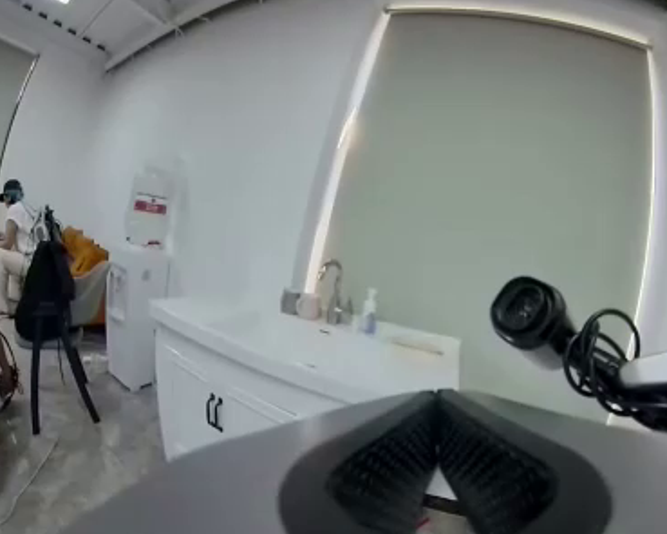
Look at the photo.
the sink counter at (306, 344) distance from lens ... 0.86 m
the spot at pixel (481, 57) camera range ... 1.05 m
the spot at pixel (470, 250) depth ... 1.03 m
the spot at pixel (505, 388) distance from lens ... 0.89 m
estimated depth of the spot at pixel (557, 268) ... 0.85 m
